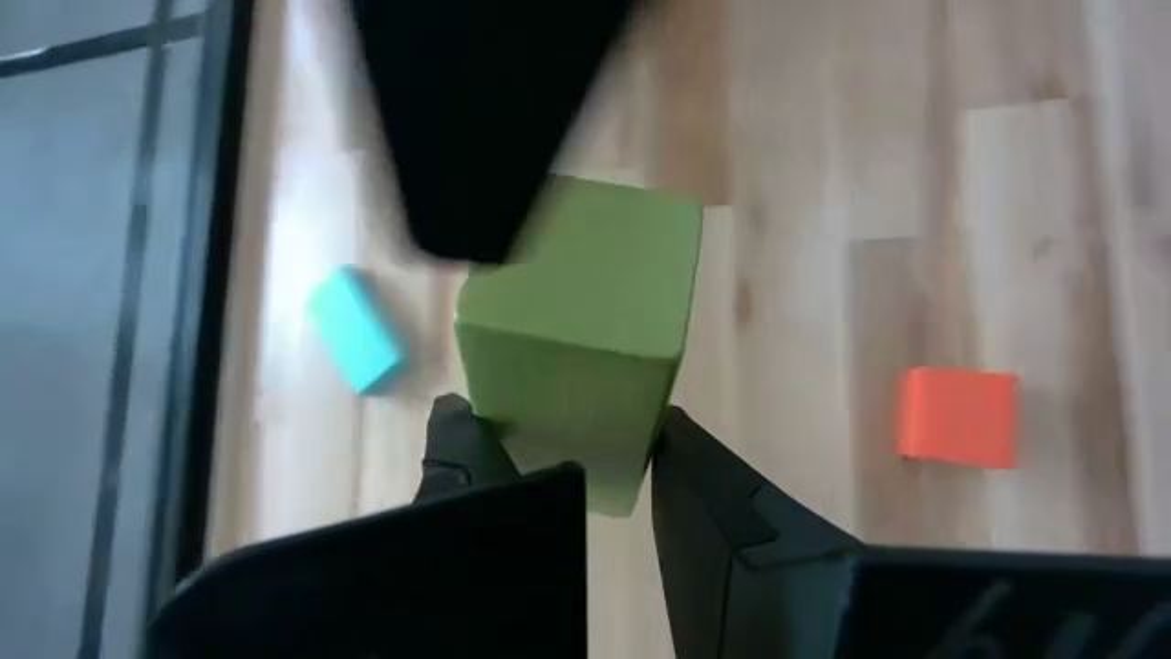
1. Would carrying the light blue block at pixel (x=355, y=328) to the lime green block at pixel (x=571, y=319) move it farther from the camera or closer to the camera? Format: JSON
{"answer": "closer"}
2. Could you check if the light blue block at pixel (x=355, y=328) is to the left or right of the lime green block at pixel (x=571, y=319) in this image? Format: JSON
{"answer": "left"}
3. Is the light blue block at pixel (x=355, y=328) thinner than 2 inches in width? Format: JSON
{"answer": true}
